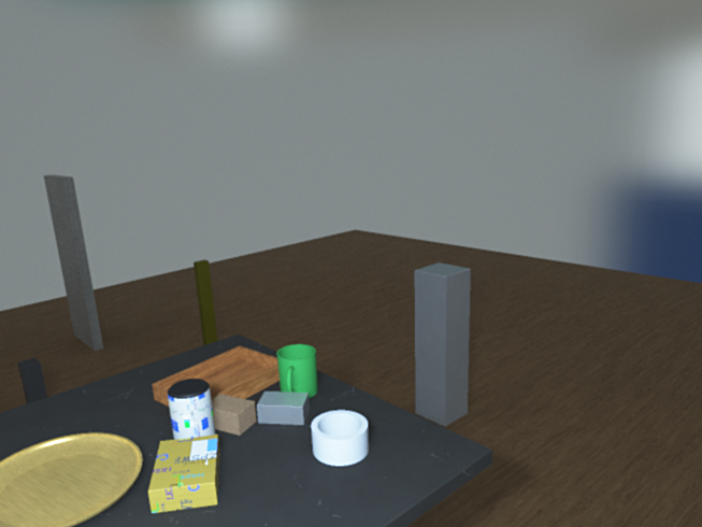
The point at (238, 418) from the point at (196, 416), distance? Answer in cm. 8 cm
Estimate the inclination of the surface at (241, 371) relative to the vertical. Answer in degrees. 90 degrees
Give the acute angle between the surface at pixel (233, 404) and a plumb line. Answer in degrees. 90 degrees
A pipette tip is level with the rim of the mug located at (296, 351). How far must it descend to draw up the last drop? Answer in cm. 9 cm
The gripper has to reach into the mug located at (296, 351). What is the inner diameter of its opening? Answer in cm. 7 cm
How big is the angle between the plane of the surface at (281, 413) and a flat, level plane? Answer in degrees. 90 degrees
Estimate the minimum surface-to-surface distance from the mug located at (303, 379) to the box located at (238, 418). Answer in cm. 8 cm
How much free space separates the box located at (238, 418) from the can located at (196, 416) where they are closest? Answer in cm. 1 cm
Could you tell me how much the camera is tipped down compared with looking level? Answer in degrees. 14 degrees
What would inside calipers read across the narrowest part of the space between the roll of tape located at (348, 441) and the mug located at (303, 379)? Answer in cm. 13 cm
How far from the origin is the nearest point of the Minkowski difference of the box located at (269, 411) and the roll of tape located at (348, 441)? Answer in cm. 6 cm
